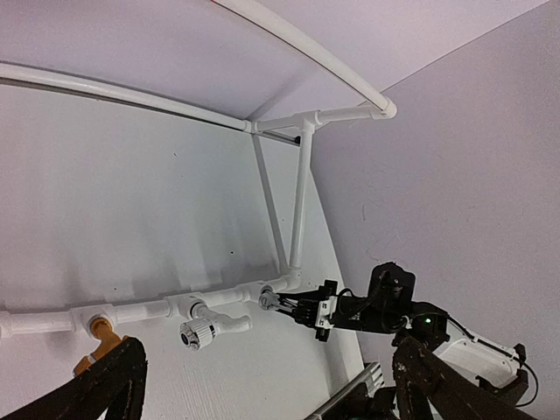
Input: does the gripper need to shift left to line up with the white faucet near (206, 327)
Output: Yes.
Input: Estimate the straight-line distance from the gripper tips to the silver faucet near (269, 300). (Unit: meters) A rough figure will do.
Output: I estimate 0.42 meters.
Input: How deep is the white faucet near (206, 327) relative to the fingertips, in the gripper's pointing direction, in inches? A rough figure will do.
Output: 7 inches ahead.
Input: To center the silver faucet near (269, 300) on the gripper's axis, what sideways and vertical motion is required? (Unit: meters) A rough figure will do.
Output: You'd move 0.01 meters left and 0.28 meters down.
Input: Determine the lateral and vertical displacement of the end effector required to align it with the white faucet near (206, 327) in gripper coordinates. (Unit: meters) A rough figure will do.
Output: Move 0.08 meters left and 0.20 meters down.
